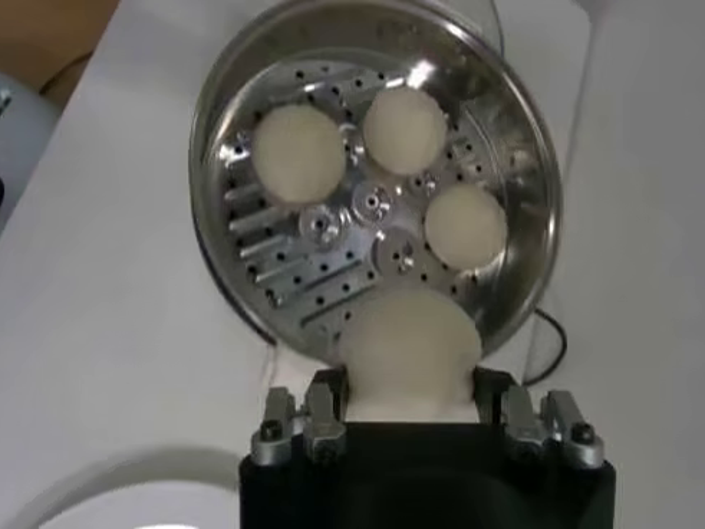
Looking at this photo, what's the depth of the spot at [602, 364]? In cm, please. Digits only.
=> 49.1
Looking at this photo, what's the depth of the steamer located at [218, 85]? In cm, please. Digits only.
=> 32.3
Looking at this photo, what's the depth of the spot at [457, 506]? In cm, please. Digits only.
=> 11.9
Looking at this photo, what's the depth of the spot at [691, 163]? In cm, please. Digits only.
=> 47.7
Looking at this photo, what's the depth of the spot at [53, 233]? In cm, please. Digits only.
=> 47.6
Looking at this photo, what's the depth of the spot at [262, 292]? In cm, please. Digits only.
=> 37.5
